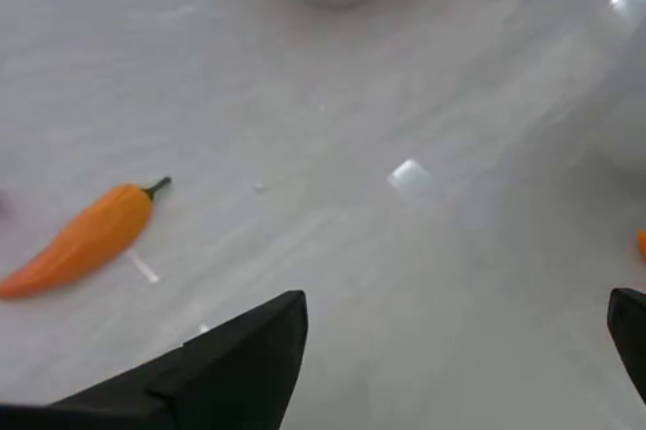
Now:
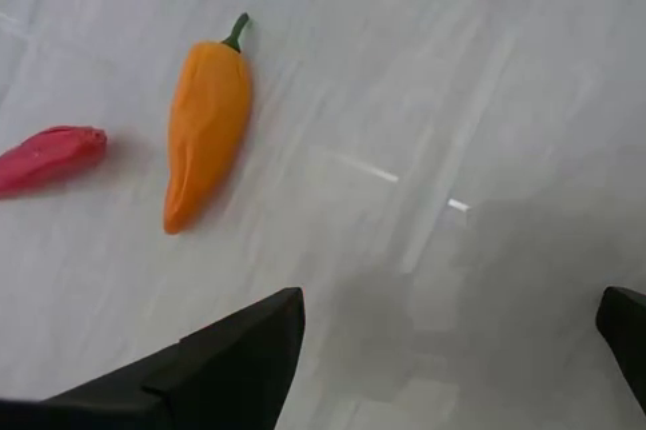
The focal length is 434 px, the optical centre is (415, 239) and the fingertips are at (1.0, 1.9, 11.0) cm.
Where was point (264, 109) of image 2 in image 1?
[145, 244]
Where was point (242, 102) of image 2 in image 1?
[132, 232]
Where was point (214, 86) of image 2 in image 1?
[121, 213]
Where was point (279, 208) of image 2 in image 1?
[115, 317]
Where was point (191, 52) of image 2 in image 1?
[120, 186]
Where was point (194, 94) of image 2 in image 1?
[105, 211]
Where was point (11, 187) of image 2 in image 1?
out of view
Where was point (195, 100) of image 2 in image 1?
[102, 216]
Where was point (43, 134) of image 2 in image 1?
out of view
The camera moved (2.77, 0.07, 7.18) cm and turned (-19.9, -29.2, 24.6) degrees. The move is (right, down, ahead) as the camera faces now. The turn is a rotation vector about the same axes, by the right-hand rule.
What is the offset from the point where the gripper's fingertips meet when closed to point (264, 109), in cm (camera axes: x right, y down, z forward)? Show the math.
Match in image 1: (145, 244)
Lens distortion: small
Without the rotation = (145, 244) rotated by (19.9, 29.2, -24.6) degrees = (380, 156)
Shift in x = 380 - 264 = 116 px
Pixels from centre = 380 - 415 = -35 px
Depth = (focal length × move right - pixels from centre × move ahead) / shift = (434 × 2.77 - (-35) × 7.18) / 116 = (1202.18 - (-251.3)) / 116 = 1453.48 / 116 = 12.5 cm
Right of the camera = (x - centre x) × depth / focal length = (264 - 415) × 12.5 / 434 = -4.3 cm
Down from the camera = (y - centre y) × depth / focal length = (109 - 239) × 12.5 / 434 = -3.7 cm
From the fingertips = (right, down, depth) - fingertips = (-4.3, -3.7, 12.5) - (1.0, 1.9, 11.0) = (-5.3, -5.6, 1.5) cm
Between the fingers? no
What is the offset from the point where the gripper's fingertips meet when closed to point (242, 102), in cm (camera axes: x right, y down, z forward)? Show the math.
Match in image 1: (132, 232)
Lens distortion: small
Without the rotation = (132, 232) rotated by (19.9, 29.2, -24.6) degrees = (367, 152)
Shift in x = 367 - 242 = 125 px
Pixels from centre = 367 - 415 = -48 px
Depth = (focal length × move right - pixels from centre × move ahead) / shift = (434 × 2.77 - (-48) × 7.18) / 125 = (1202.18 - (-344.64)) / 125 = 1546.82 / 125 = 12.4 cm
Right of the camera = (x - centre x) × depth / focal length = (242 - 415) × 12.4 / 434 = -4.9 cm
Down from the camera = (y - centre y) × depth / focal length = (102 - 239) × 12.4 / 434 = -3.9 cm
From the fingertips = (right, down, depth) - fingertips = (-4.9, -3.9, 12.4) - (1.0, 1.9, 11.0) = (-5.9, -5.8, 1.4) cm
Between the fingers? no
